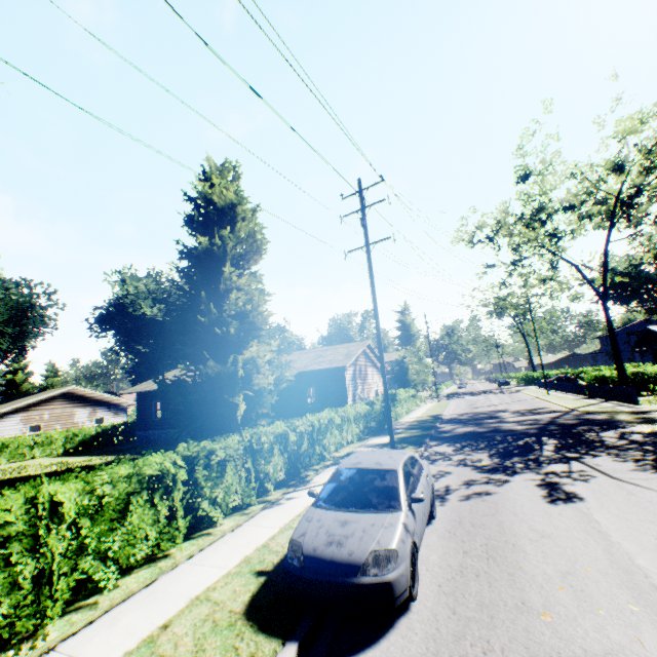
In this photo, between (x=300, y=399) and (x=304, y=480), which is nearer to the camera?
(x=304, y=480)

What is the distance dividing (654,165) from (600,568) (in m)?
30.3

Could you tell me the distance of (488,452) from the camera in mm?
13383

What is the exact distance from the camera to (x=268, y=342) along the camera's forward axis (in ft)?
79.5

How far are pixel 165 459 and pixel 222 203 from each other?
19.0 m

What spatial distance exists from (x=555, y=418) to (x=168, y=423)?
94.1 ft

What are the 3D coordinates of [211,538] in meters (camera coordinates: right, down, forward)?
(-2.63, 4.74, 7.42)

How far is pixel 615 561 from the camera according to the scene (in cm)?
528

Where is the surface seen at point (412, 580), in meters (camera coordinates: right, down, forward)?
(1.24, 3.75, 4.89)

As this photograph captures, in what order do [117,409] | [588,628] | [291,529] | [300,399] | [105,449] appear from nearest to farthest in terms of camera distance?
1. [588,628]
2. [291,529]
3. [300,399]
4. [105,449]
5. [117,409]

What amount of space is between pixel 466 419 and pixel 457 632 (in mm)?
21817

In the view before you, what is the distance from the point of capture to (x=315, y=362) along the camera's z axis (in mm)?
23516

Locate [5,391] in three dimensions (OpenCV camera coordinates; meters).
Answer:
(-48.71, 9.53, 49.56)

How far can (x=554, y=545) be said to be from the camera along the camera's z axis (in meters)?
5.91

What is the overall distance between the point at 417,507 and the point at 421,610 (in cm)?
151

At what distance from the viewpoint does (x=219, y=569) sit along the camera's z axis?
19.9 ft

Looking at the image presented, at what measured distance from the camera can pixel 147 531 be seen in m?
6.60

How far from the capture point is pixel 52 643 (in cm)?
451

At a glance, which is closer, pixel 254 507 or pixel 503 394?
pixel 254 507

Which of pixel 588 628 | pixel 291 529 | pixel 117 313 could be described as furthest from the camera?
pixel 117 313

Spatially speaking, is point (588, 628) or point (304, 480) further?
point (304, 480)

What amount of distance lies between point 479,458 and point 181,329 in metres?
18.0

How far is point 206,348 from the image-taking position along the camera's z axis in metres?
20.7
